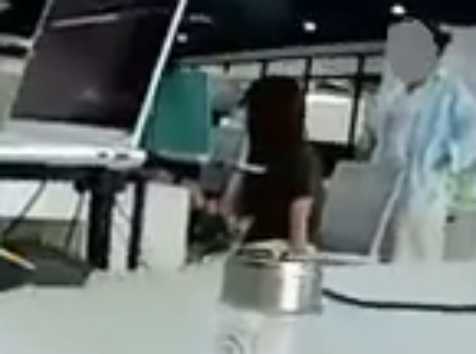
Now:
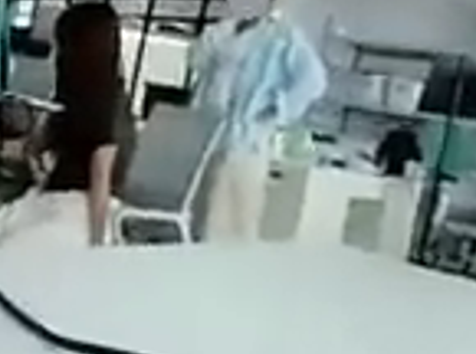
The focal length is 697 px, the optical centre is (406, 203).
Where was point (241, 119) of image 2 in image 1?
[418, 169]
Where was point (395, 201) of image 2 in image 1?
out of view
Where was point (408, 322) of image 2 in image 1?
out of view
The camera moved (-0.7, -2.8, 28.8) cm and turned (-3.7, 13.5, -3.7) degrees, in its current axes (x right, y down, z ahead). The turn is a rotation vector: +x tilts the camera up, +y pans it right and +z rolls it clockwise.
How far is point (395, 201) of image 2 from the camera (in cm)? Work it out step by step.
In image 1: out of view, so can't triangulate
Depth ~ 412.2 cm
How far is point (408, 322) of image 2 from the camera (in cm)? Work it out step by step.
In image 1: out of view, so can't triangulate
Depth ~ 60.1 cm
